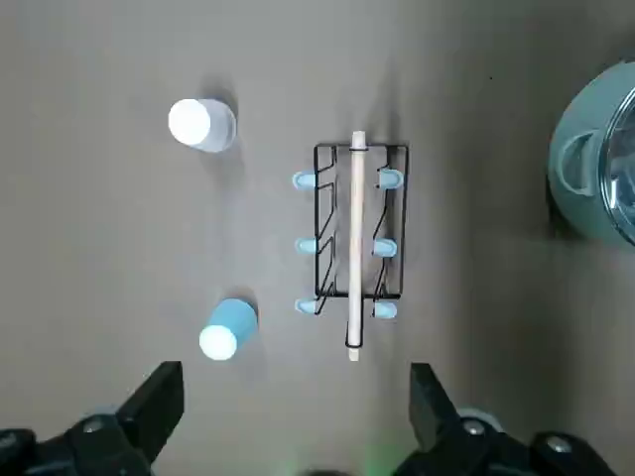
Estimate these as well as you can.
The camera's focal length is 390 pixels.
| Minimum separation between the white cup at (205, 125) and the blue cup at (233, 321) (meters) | 0.226 m |
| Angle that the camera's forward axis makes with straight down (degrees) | 13° |
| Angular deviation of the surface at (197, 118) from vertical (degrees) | 86° |
